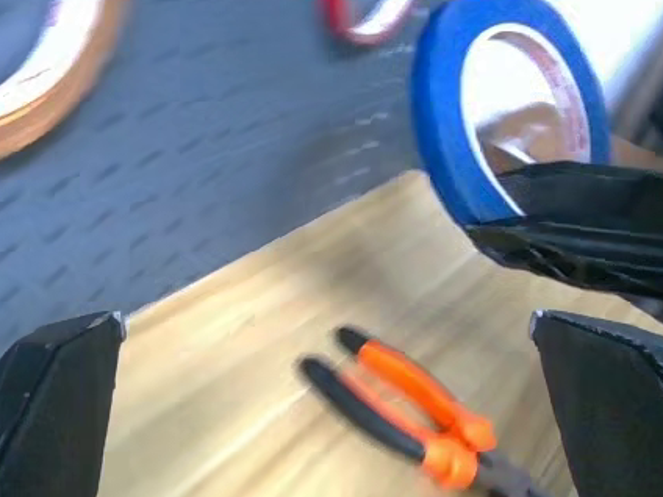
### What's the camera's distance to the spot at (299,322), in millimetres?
approx. 371 millimetres

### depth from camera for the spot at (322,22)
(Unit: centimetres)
approx. 32 centimetres

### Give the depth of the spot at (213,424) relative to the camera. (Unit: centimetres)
approx. 30 centimetres

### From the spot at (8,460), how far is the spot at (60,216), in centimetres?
approx. 20 centimetres

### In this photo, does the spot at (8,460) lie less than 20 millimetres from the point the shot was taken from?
nope

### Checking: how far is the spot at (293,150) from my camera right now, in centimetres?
approx. 36 centimetres

